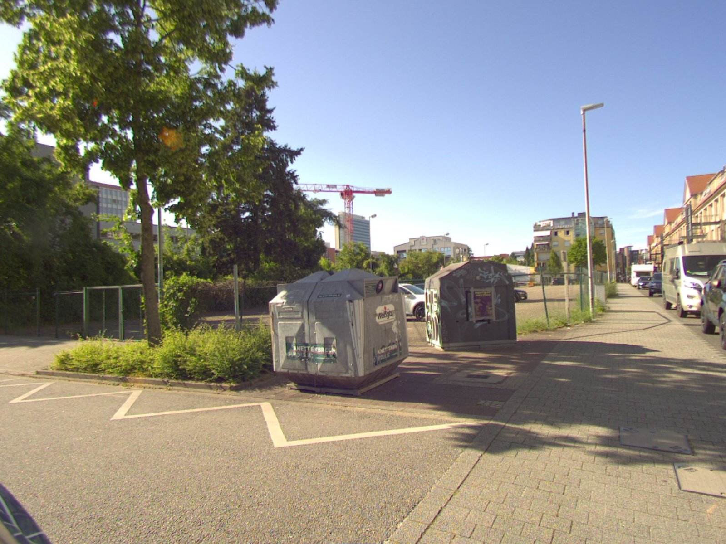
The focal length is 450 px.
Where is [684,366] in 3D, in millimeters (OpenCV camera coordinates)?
(4938, 1418, 7035)

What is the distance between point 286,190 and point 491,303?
3567cm

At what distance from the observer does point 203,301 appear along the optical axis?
41.0 feet

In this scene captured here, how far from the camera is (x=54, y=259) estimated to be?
2550cm

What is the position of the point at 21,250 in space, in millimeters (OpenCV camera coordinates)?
(-18163, -1129, 23806)

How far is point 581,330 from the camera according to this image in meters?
11.9

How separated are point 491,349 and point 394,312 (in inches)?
144

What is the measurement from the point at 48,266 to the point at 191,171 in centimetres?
2465

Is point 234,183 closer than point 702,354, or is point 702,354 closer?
point 702,354

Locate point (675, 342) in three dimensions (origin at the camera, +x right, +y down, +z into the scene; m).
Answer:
(6.51, 1.42, 9.52)

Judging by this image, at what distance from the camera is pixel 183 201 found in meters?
7.91

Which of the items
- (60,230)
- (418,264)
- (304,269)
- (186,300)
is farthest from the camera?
(418,264)

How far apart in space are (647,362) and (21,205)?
28.7 metres

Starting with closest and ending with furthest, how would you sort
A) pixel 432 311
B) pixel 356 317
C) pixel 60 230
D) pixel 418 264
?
1. pixel 356 317
2. pixel 432 311
3. pixel 60 230
4. pixel 418 264

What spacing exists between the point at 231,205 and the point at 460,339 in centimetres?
571

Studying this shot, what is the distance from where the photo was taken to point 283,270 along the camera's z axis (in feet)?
135

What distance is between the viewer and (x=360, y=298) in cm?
573

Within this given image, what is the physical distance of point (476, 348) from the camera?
30.5 ft

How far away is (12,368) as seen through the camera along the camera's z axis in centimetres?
1046

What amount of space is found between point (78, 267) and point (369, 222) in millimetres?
36381

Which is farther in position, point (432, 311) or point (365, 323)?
point (432, 311)

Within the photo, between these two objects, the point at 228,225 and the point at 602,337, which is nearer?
the point at 602,337

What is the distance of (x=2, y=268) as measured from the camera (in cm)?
2283
